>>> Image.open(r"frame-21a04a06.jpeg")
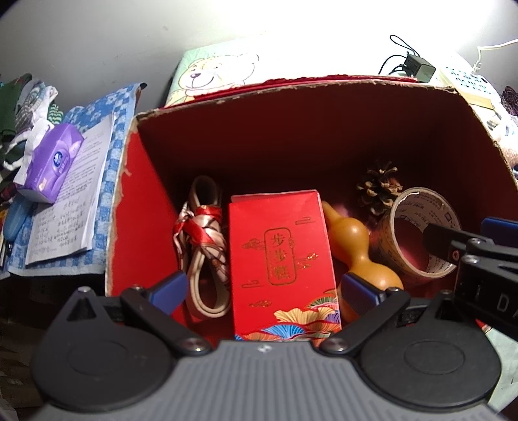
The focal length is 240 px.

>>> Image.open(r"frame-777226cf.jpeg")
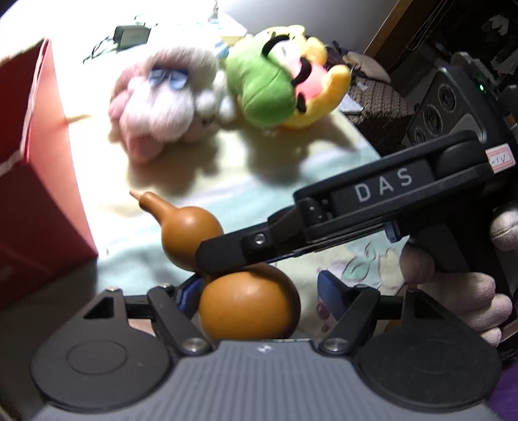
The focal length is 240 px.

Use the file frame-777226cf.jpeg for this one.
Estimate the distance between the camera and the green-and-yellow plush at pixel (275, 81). about 8.1 inches
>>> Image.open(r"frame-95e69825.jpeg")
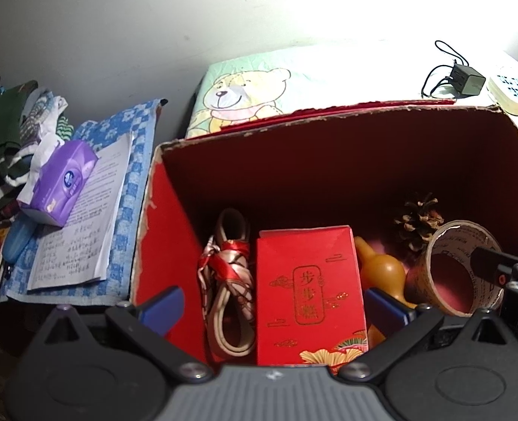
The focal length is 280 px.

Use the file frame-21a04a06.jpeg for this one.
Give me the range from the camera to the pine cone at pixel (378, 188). about 8.7 inches
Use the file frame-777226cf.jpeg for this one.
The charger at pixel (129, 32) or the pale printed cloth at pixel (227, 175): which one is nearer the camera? the pale printed cloth
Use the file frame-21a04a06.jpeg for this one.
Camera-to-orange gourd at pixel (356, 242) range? about 7.7 inches
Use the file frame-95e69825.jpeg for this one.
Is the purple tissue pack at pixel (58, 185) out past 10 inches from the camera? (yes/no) yes
